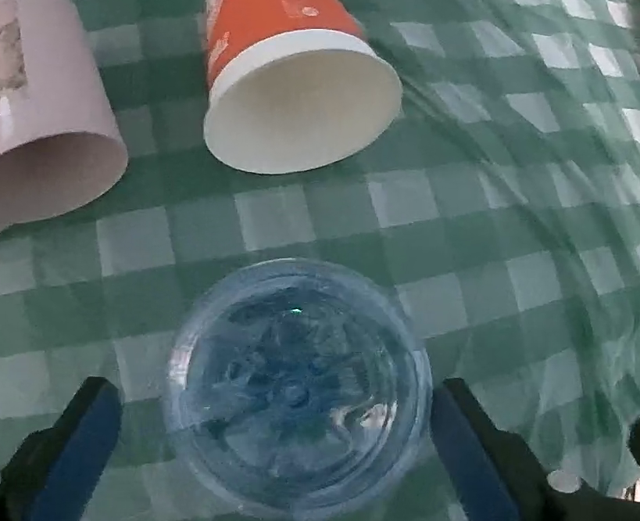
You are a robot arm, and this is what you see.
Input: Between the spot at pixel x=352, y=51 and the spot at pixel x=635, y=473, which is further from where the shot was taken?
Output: spot at pixel x=635, y=473
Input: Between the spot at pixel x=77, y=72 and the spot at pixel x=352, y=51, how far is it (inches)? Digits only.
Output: 4.5
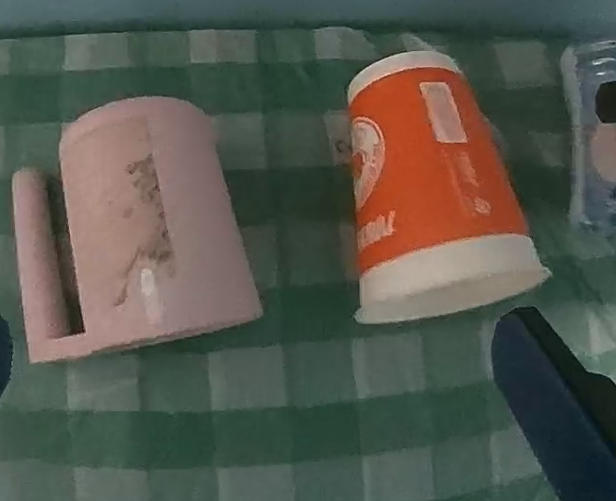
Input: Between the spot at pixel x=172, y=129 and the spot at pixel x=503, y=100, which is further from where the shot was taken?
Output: spot at pixel x=503, y=100
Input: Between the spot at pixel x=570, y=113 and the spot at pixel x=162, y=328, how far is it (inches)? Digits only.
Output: 10.5
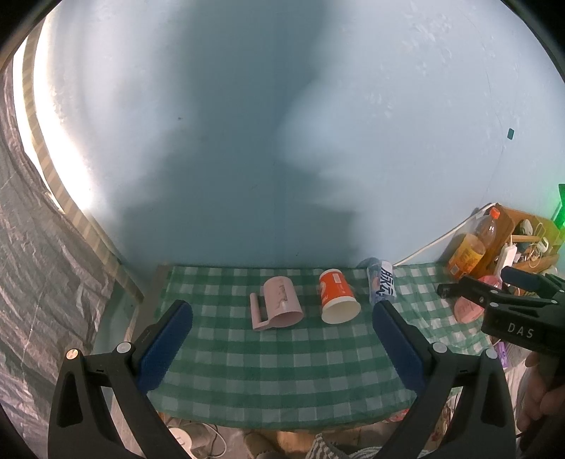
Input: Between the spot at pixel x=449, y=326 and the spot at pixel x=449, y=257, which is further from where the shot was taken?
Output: spot at pixel x=449, y=257
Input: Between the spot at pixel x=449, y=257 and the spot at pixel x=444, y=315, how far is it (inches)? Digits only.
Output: 8.8
